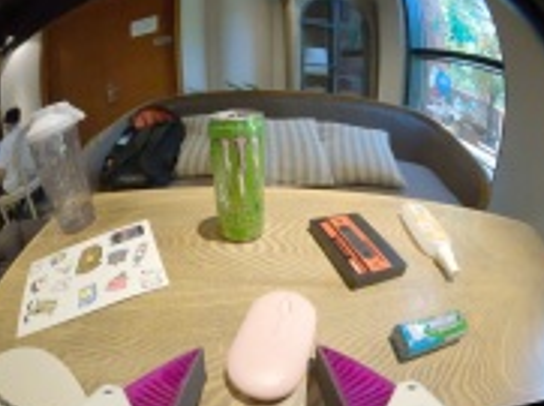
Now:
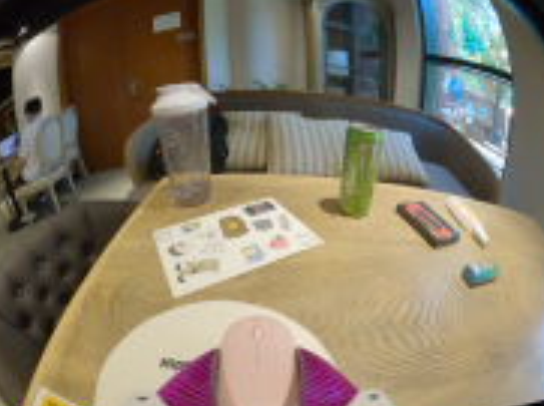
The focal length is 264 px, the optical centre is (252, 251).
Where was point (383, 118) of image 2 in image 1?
[355, 115]
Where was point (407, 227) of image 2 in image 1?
[318, 254]
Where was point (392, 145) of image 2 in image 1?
[362, 144]
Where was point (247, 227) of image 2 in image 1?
[101, 260]
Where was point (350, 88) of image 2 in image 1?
[329, 87]
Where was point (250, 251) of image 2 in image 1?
[86, 292]
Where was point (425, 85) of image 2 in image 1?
[409, 81]
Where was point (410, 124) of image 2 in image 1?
[386, 121]
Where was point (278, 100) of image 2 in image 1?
[238, 101]
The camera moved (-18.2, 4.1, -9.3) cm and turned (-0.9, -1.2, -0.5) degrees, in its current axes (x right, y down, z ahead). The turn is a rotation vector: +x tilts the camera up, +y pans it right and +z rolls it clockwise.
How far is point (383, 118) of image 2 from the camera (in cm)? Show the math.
Same point in image 1: (355, 115)
Lens distortion: too large to triangulate
Depth ≈ 121.0 cm
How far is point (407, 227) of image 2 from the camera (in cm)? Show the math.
Same point in image 1: (318, 254)
Lens distortion: too large to triangulate
Depth ≈ 39.2 cm
